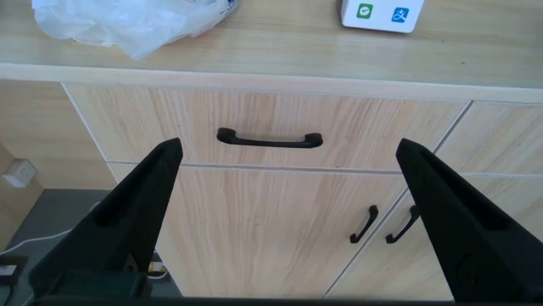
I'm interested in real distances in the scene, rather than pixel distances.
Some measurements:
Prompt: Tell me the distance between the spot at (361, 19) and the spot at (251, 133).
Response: ~20 centimetres.

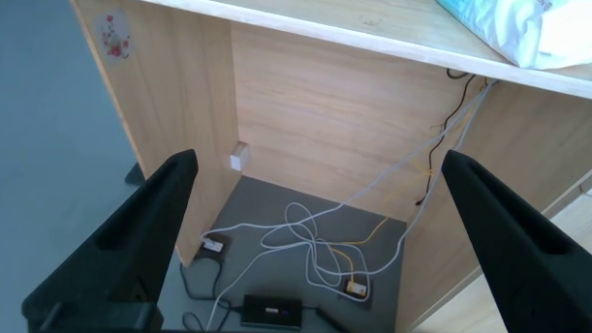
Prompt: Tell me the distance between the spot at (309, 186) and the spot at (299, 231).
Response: ~18 centimetres.

